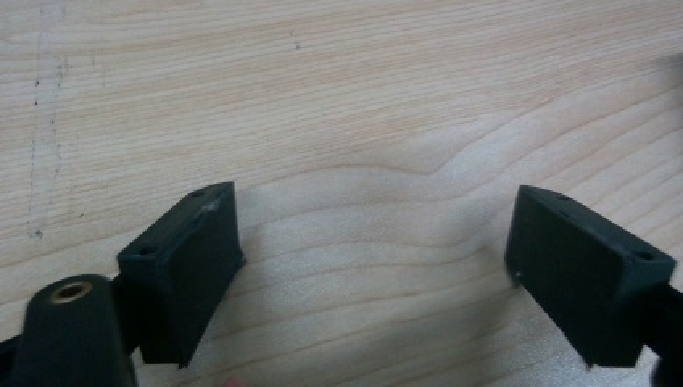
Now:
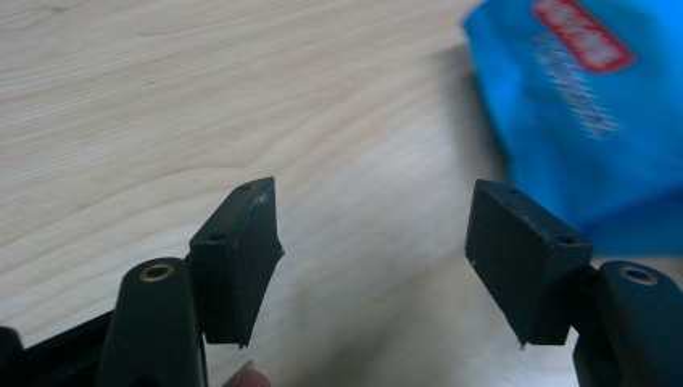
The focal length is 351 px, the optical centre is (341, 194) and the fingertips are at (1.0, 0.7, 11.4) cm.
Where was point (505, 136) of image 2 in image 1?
out of view
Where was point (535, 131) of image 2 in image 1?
out of view
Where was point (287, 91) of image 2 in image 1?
[473, 82]
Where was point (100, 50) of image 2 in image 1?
[240, 0]
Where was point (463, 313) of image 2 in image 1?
out of view
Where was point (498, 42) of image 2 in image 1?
out of view
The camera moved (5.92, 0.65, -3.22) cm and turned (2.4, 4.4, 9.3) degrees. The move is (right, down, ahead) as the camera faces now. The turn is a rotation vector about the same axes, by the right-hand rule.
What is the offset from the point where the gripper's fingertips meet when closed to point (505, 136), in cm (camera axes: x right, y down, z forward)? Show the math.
Same point in image 1: out of view, so can't triangulate
Depth ≈ 13.6 cm
Right of the camera = (x - centre x) * depth / focal length = (505 - 341) * 13.6 / 351 = 6.4 cm
Down from the camera = (y - centre y) * depth / focal length = (136 - 194) * 13.6 / 351 = -2.2 cm
From the fingertips = (right, down, depth) - fingertips = (6.4, -2.2, 13.6) - (1.0, 0.7, 11.4) = (5.4, -2.9, 2.2) cm
Between the fingers? no
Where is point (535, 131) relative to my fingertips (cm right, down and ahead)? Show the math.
Same point in image 1: out of view, so can't triangulate
Depth ≈ 12.9 cm
Right of the camera = (x - centre x) * depth / focal length = (535 - 341) * 12.9 / 351 = 7.1 cm
Down from the camera = (y - centre y) * depth / focal length = (131 - 194) * 12.9 / 351 = -2.3 cm
From the fingertips = (right, down, depth) - fingertips = (7.1, -2.3, 12.9) - (1.0, 0.7, 11.4) = (6.1, -3.0, 1.5) cm
Between the fingers? no
